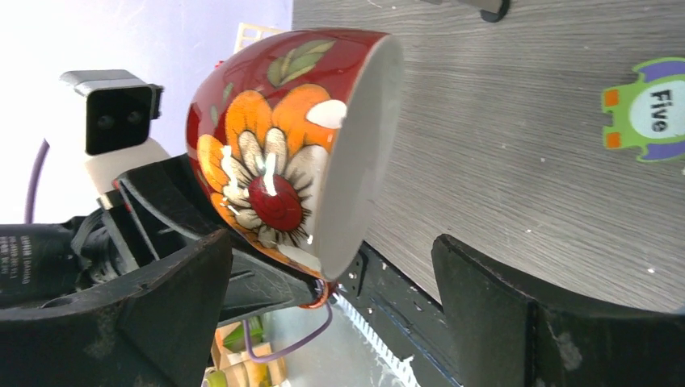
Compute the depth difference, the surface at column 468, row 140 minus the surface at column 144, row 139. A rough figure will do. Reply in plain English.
by 0.09 m

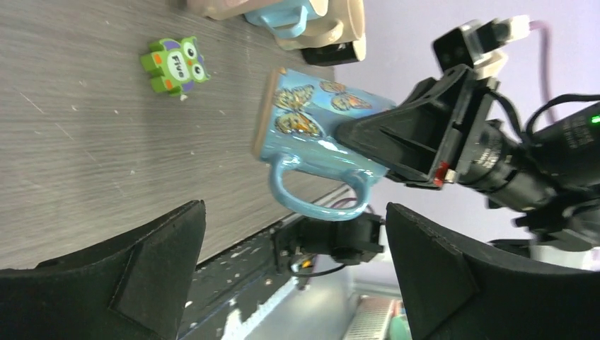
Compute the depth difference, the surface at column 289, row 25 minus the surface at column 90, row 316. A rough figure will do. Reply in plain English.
by 0.34 m

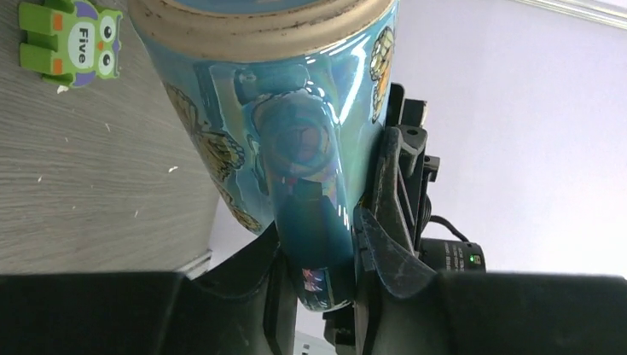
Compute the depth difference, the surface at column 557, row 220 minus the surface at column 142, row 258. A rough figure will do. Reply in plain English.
by 0.37 m

